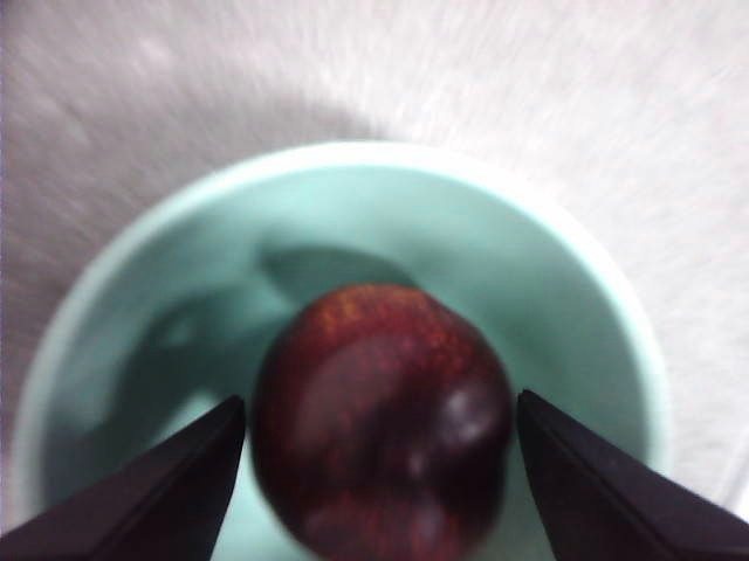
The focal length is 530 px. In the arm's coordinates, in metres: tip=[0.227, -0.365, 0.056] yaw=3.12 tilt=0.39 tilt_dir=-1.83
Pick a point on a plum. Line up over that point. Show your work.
Plum: pixel (380, 422)
Spot straight below the gripper: (387, 408)
Offset right in the image ~ -0.003 m
Offset up in the image ~ 0.004 m
Image right, in the arm's axes = (cos(yaw), sin(yaw)) = (cos(3.12), sin(3.12)) = (-1.000, 0.022)
Image up, in the arm's axes = (-sin(yaw), cos(yaw)) = (-0.022, -1.000)
Move = offset right * image right + offset up * image up = -0.003 * (-1.000, 0.022) + 0.004 * (-0.022, -1.000) = (0.003, -0.004) m
Goal = tip + move = (0.227, -0.365) + (0.003, -0.004) = (0.230, -0.369) m
Length of the move = sqrt(0.003**2 + (-0.004)**2) = 0.005 m
Lined up already (within 0.02 m)? 0.005 < 0.02, so yes
